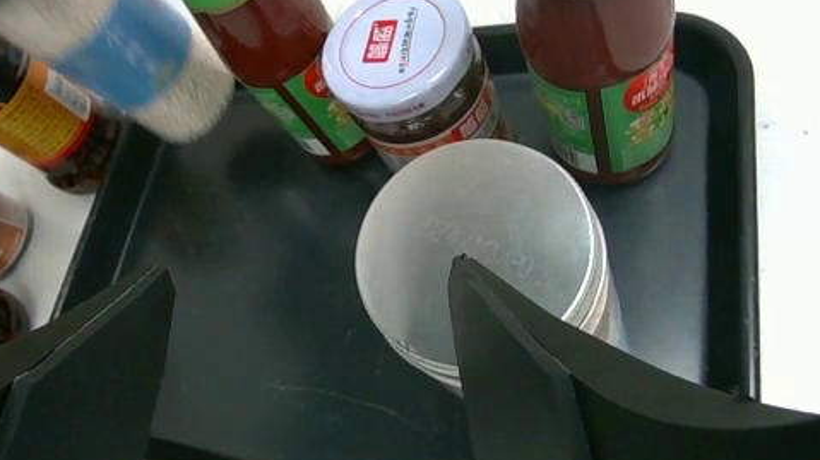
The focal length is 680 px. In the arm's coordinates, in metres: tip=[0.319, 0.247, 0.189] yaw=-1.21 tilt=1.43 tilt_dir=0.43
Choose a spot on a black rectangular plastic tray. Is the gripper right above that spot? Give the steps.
Black rectangular plastic tray: at (243, 373)
Spot straight below the gripper: (384, 338)
Offset right in the image ≈ -0.120 m
Offset up in the image ≈ 0.036 m, after correcting for the viewing angle (in raw pixels, the point is below the landing spot)
Image right, in the arm's axes = (cos(yaw), sin(yaw)) = (cos(-1.21), sin(-1.21)) = (0.353, -0.936)
Image up, in the arm's axes = (-sin(yaw), cos(yaw)) = (0.936, 0.353)
Move = offset right · image right + offset up · image up = -0.120 · (0.353, -0.936) + 0.036 · (0.936, 0.353) = (-0.009, 0.125) m
Goal = tip + move = (0.319, 0.247) + (-0.009, 0.125) = (0.310, 0.372) m
Distance to move = √((-0.009)² + 0.125²) = 0.125 m
Lined up (within 0.02 m)? 0.125 ≥ 0.02, so no
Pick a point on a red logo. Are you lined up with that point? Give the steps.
Red logo: at (380, 41)
Spot straight below the gripper: (384, 338)
Offset right in the image ≈ -0.003 m
Offset up in the image ≈ 0.127 m
Image right, in the arm's axes = (cos(yaw), sin(yaw)) = (cos(-1.21), sin(-1.21)) = (0.353, -0.936)
Image up, in the arm's axes = (-sin(yaw), cos(yaw)) = (0.936, 0.353)
Move = offset right · image right + offset up · image up = -0.003 · (0.353, -0.936) + 0.127 · (0.936, 0.353) = (0.118, 0.048) m
Goal = tip + move = (0.319, 0.247) + (0.118, 0.048) = (0.437, 0.295) m
Distance to move = √(0.118² + 0.048²) = 0.127 m
Lined up (within 0.02 m)? 0.127 ≥ 0.02, so no
